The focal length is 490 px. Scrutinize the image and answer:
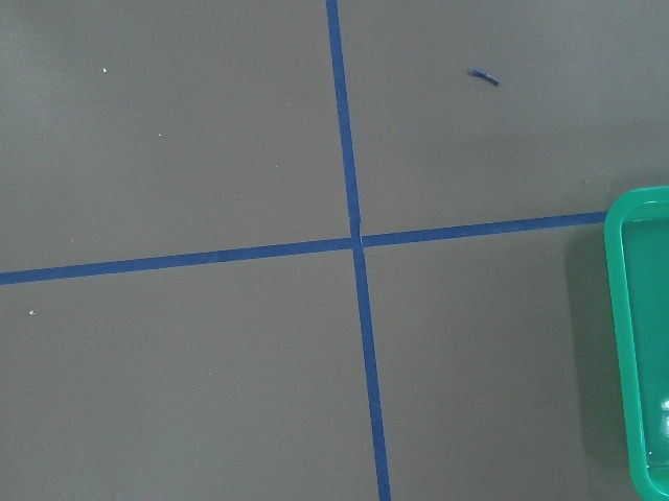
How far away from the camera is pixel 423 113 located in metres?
0.428

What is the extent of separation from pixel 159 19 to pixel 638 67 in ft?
1.407

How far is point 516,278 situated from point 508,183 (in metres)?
0.084

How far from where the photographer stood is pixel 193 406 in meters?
0.413

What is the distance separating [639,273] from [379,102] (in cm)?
27.2

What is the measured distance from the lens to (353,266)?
1.381 feet

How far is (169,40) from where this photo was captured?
0.426 m

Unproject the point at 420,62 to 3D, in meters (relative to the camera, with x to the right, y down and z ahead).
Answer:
(0.076, -0.169, 0.430)

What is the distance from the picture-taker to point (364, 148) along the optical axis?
425mm

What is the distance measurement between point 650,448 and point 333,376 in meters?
0.277

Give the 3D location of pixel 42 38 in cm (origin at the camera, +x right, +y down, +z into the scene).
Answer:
(-25.7, -18.9, 42.4)

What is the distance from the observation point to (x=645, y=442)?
412 mm

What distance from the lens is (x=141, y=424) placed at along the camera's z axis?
1.350ft

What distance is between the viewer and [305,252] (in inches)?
16.56

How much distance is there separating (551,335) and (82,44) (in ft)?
1.584

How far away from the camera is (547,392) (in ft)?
1.376

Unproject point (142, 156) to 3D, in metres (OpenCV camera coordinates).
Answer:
(-0.166, -0.084, 0.421)

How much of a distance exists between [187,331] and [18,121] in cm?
23.5
